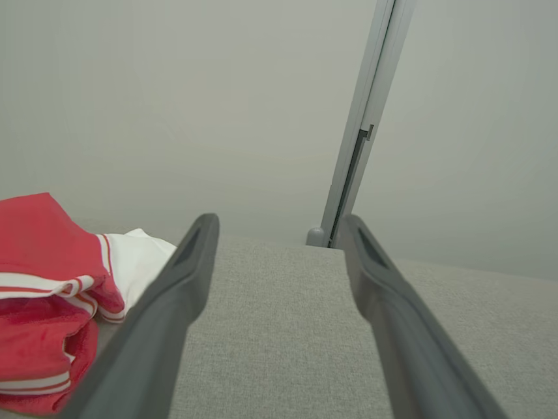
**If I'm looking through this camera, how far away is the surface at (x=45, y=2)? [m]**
Approx. 0.574 m.

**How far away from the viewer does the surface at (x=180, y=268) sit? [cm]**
Approx. 8.2 cm.

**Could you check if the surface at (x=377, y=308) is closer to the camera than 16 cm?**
Yes.

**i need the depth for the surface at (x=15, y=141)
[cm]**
Approx. 69.1 cm.

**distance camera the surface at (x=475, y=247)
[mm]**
Approx. 778 mm.

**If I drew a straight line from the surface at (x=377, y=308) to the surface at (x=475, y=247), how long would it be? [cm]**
Approx. 84.7 cm.

